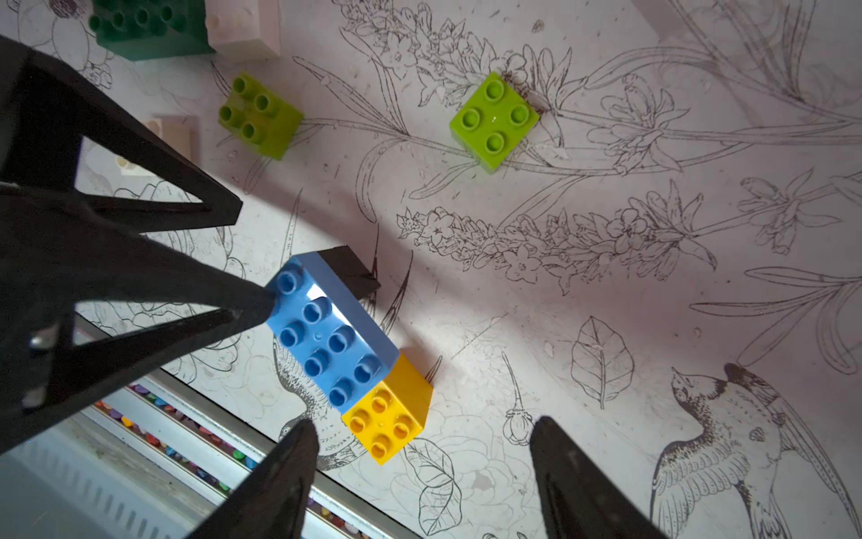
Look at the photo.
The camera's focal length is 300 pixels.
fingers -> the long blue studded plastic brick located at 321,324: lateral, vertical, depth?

left 0.045 metres, up 0.007 metres and forward 0.045 metres

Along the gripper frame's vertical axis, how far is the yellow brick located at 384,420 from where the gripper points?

down 0.047 metres

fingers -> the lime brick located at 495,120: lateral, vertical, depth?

right 0.034 metres, up 0.080 metres and forward 0.099 metres

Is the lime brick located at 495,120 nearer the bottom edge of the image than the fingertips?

no

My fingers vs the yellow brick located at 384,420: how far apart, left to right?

left 0.021 metres

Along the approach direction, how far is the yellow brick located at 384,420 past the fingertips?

0.042 metres

